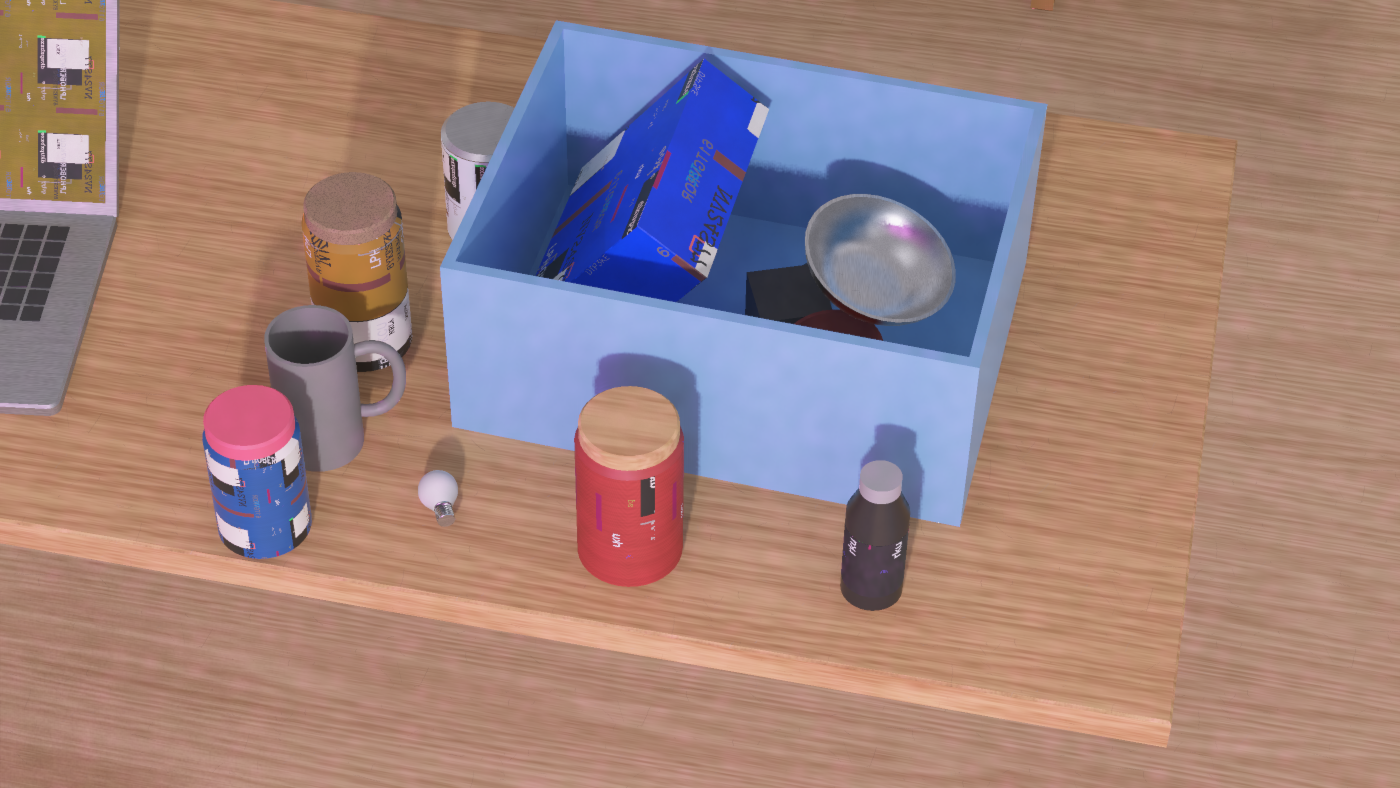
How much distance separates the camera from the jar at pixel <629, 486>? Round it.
around 1.9 m
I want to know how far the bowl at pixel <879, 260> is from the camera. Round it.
around 2.1 m
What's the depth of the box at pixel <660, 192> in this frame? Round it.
around 2.0 m
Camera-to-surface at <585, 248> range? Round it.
around 2.1 m
